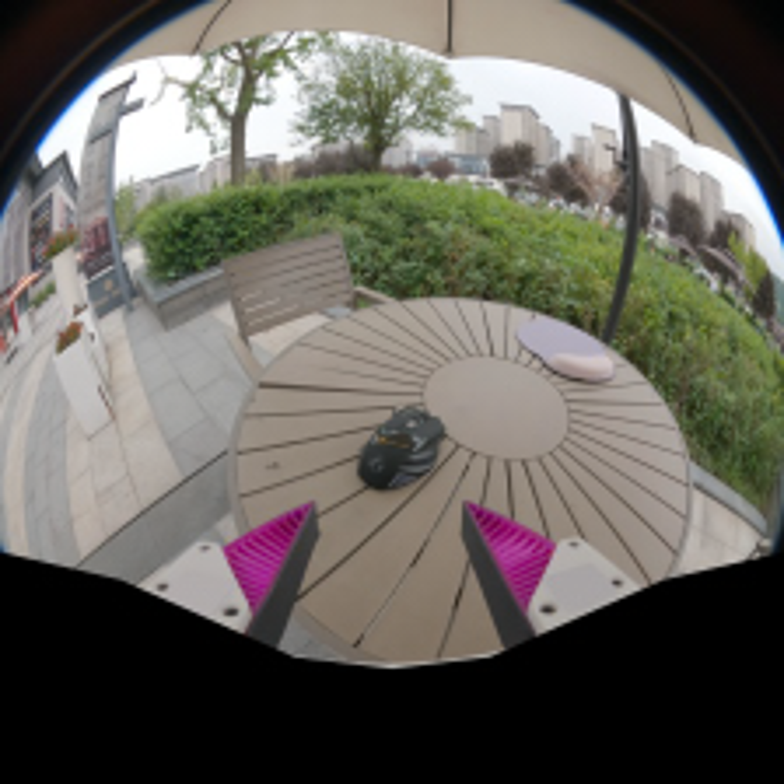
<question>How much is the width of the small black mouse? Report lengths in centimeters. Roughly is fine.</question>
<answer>~7 centimetres</answer>
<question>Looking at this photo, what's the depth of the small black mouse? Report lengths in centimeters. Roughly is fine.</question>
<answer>~35 centimetres</answer>
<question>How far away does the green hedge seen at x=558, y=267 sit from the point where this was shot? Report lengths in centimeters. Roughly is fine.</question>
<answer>~152 centimetres</answer>
